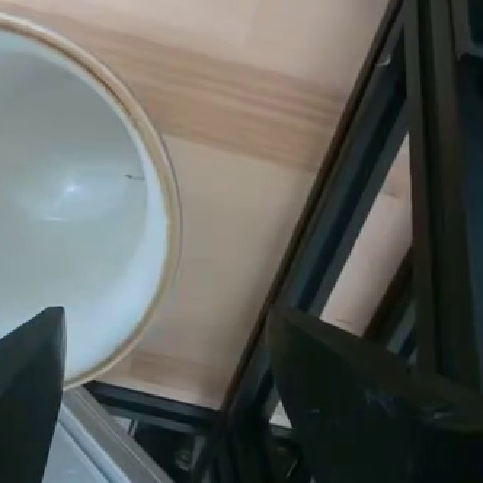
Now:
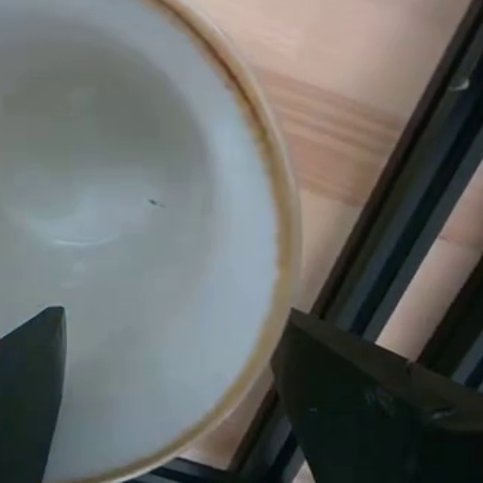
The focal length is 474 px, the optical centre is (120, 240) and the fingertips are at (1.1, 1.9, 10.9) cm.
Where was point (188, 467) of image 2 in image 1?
[184, 408]
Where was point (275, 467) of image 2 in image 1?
[257, 401]
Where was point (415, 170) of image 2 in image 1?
[351, 147]
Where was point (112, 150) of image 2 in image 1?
[89, 140]
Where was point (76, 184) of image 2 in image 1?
[62, 170]
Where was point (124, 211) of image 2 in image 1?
[106, 187]
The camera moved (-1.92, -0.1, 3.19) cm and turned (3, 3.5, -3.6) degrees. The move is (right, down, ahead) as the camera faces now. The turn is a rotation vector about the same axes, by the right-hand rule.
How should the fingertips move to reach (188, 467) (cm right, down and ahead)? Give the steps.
Match in image 1: (184, 408)
Lens distortion: small
With the camera's turn undone = (184, 408) rotated by (-3, -3.5, 3.6) degrees = (144, 438)
Parallax in x = 144 - 188 = -44 px
Pixels from centre = 144 - 120 = 24 px
Depth = (focal length × move right - pixels from centre × move ahead) / parallax = (474 × (-1.92) - 24 × 3.19) / (-44) = (-910.08 - 76.56) / (-44) = -986.64 / (-44) = 22.4 cm
Right of the camera = (x - centre x) × depth / focal length = (188 - 120) × 22.4 / 474 = 3.2 cm
Down from the camera = (y - centre y) × depth / focal length = (467 - 240) × 22.4 / 474 = 10.7 cm
From the fingertips = (right, down, depth) - fingertips = (3.2, 10.7, 22.4) - (1.1, 1.9, 10.9) = (2.1, 8.8, 11.5) cm
Is that point where the fingertips would close? no
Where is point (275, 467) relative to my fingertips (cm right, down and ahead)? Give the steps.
Match in image 1: (257, 401)
Lens distortion: small
With the camera's turn undone = (257, 401) rotated by (-3, -3.5, 3.6) degrees = (217, 434)
Parallax in x = 217 - 275 = -58 px
Pixels from centre = 217 - 120 = 97 px
Depth = (focal length × move right - pixels from centre × move ahead) / parallax = (474 × (-1.92) - 97 × 3.19) / (-58) = (-910.08 - 309.43) / (-58) = -1219.51 / (-58) = 21.0 cm
Right of the camera = (x - centre x) × depth / focal length = (275 - 120) × 21.0 / 474 = 6.9 cm
Down from the camera = (y - centre y) × depth / focal length = (467 - 240) × 21.0 / 474 = 10.1 cm
From the fingertips = (right, down, depth) - fingertips = (6.9, 10.1, 21.0) - (1.1, 1.9, 10.9) = (5.8, 8.2, 10.1) cm
Is that point where the fingertips would close? no
